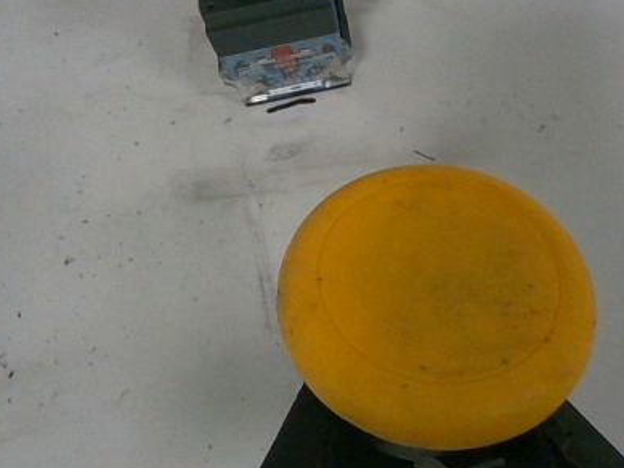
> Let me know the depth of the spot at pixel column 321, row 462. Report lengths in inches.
2.8 inches
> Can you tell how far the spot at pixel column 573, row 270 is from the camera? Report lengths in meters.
0.073 meters
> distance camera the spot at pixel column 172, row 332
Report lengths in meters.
0.169 meters
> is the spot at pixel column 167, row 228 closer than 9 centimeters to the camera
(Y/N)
N
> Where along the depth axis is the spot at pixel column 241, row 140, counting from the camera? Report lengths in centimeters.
18.6 centimeters
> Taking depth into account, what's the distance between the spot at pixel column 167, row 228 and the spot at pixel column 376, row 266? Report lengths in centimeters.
11.6 centimeters
